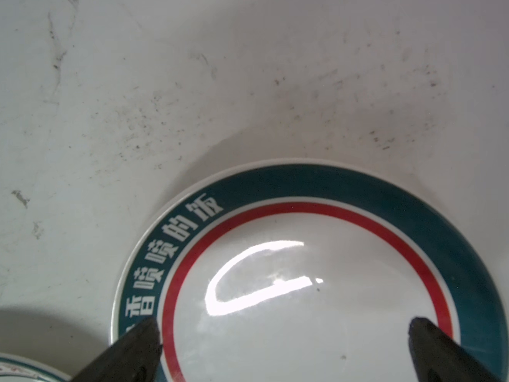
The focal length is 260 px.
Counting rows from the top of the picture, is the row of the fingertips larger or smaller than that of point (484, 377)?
Smaller.
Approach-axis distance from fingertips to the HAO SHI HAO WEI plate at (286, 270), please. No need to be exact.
Roughly 4 cm.
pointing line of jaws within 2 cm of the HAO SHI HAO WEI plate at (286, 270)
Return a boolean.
True
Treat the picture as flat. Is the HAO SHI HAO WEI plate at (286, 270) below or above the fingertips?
Above.
